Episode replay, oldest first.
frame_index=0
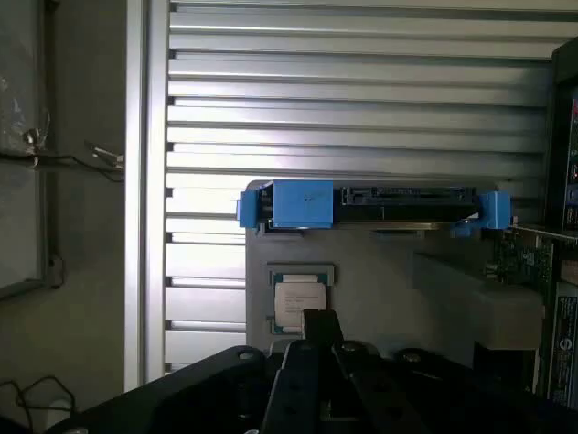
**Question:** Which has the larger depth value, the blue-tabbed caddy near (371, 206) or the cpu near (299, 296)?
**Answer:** the cpu

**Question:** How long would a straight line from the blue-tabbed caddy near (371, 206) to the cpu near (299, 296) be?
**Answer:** around 15.8 centimetres

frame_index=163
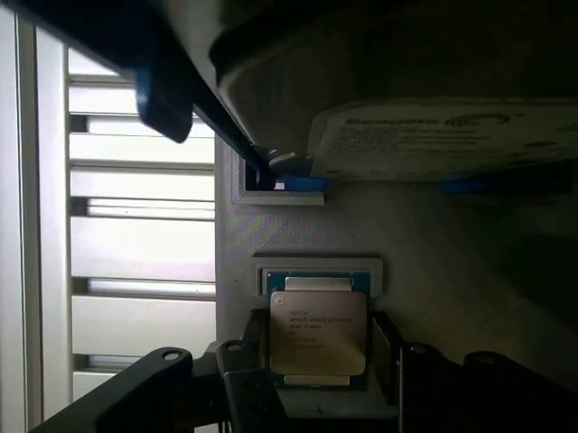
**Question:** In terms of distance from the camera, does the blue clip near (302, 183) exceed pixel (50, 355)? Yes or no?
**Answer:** no

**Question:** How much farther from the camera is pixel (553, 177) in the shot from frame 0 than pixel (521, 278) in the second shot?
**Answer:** 12.9 centimetres

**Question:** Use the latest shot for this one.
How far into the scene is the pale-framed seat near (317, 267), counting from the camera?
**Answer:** around 15.6 centimetres

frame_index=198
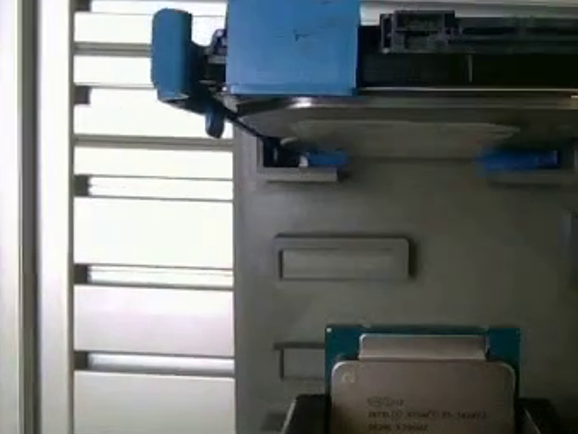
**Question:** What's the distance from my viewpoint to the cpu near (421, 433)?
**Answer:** around 13.6 centimetres

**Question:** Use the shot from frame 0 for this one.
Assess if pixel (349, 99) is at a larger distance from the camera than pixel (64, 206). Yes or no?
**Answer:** no

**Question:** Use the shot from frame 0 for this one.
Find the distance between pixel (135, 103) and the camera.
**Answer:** around 31.2 centimetres

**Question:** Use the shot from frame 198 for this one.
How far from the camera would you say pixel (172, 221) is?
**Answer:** around 30.5 centimetres

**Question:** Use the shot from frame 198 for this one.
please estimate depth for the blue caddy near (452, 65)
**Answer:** around 13.4 centimetres

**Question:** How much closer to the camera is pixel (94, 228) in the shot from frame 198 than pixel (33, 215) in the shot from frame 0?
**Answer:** 73.7 centimetres

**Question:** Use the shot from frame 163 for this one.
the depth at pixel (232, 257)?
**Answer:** around 16.5 centimetres

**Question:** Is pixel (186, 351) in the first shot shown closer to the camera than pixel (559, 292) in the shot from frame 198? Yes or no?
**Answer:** no

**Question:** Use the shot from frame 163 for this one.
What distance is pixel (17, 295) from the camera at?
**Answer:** around 17.5 centimetres

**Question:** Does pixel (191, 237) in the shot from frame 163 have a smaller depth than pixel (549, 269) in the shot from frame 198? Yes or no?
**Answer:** yes

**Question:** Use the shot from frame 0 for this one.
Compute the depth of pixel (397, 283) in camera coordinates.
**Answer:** around 30.9 centimetres

